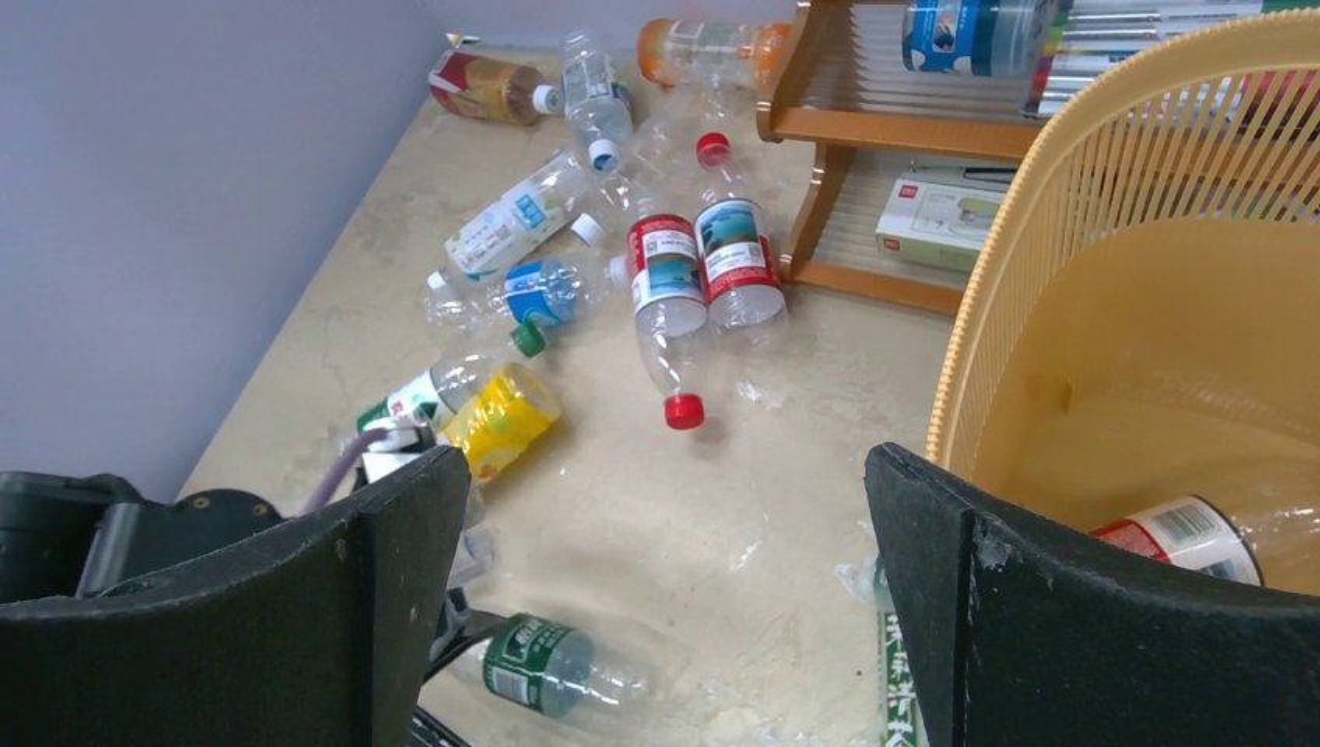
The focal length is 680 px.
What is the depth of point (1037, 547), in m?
0.086
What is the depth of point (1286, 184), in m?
0.269
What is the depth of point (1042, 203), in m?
0.242
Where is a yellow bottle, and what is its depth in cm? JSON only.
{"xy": [506, 416], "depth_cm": 57.3}
